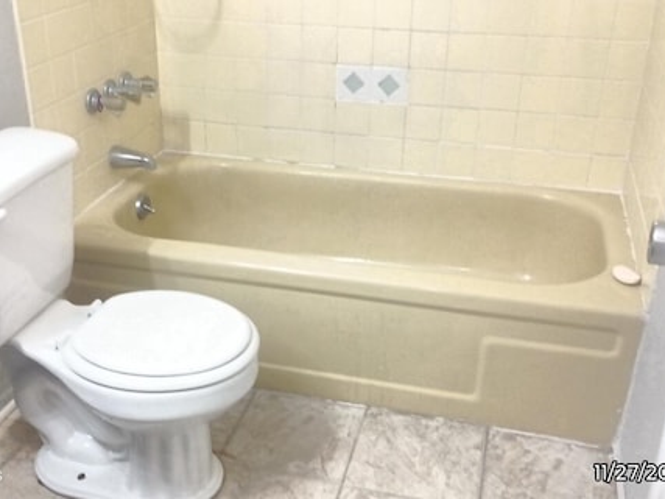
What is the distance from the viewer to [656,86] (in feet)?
7.00

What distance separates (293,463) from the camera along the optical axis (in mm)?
2002

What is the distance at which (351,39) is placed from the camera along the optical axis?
8.19ft

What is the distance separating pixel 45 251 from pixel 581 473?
1.36 metres

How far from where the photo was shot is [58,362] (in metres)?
1.70

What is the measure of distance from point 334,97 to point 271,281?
2.49 feet

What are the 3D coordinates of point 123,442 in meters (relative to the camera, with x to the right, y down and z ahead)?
(-0.48, 0.45, 1.88)

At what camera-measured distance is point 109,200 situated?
94.2 inches

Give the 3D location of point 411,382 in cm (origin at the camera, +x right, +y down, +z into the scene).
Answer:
(21, 35, 216)

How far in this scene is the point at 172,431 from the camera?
1703 millimetres

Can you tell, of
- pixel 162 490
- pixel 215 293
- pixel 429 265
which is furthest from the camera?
pixel 429 265

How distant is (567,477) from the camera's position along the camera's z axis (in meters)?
1.99

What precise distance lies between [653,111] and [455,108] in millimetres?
589

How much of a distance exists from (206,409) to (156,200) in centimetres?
113

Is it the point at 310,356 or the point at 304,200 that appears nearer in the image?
the point at 310,356

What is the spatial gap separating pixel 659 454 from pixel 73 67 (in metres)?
1.67

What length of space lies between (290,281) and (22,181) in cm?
74

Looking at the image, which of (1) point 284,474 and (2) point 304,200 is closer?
(1) point 284,474

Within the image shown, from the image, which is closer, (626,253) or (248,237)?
(626,253)

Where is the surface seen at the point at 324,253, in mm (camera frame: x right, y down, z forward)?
(-27, 13, 2727)

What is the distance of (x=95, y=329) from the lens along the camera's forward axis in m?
1.72

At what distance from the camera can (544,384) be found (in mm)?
2058

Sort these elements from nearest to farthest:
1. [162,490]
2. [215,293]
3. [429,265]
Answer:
[162,490]
[215,293]
[429,265]
